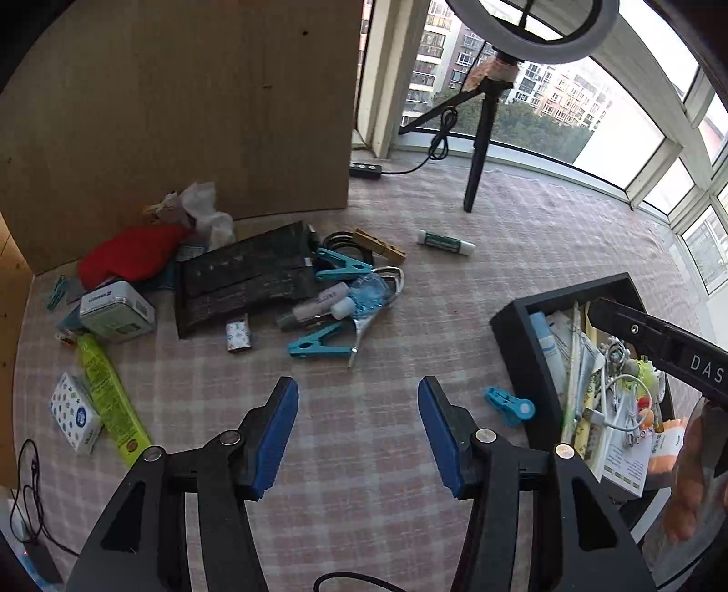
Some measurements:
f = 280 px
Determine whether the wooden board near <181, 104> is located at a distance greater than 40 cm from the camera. no
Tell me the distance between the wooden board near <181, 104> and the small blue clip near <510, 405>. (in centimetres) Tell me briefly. 41 cm
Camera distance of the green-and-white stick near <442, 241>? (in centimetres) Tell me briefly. 30 cm, roughly.
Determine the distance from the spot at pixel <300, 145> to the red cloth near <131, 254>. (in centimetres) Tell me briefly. Close to 20 cm.
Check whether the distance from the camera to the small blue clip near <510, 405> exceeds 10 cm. yes
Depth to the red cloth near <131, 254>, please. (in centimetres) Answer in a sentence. The camera is 20 cm from the red cloth near <131, 254>.
